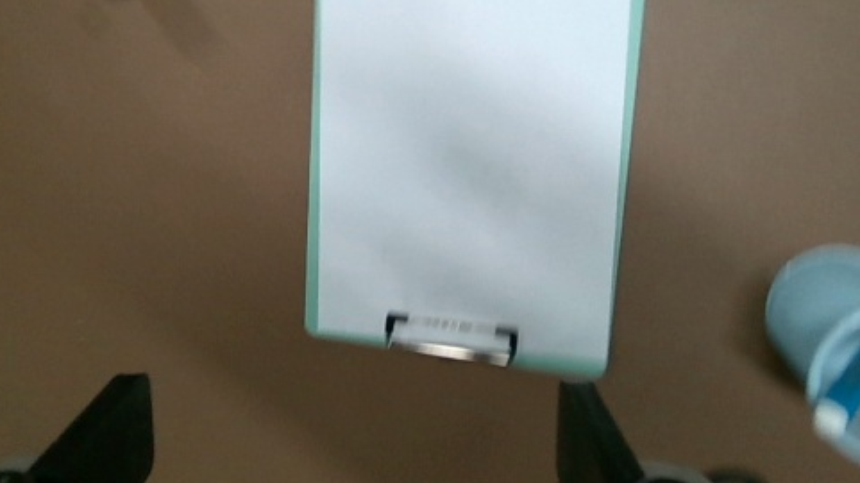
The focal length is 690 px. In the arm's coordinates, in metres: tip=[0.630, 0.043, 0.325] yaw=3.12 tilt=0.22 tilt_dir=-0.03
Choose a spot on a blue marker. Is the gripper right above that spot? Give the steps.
Blue marker: pixel (841, 401)
Going straight down, the gripper lands at: (489, 177)
Offset right in the picture: about 0.190 m
Offset up in the picture: about -0.096 m
Picture right, in the arm's axes = (cos(yaw), sin(yaw)) = (cos(3.12), sin(3.12)) = (-1.000, 0.022)
Picture up, in the arm's axes = (-sin(yaw), cos(yaw)) = (-0.022, -1.000)
Move = offset right * picture right + offset up * picture up = 0.190 * (-1.000, 0.022) + (-0.096) * (-0.022, -1.000) = (-0.188, 0.100) m
Target = tip + move = (0.630, 0.043) + (-0.188, 0.100) = (0.442, 0.143) m
Distance to move = sqrt((-0.188)^2 + 0.100^2) = 0.213 m
Lined up (within 0.02 m)? 0.213 >= 0.02, so no
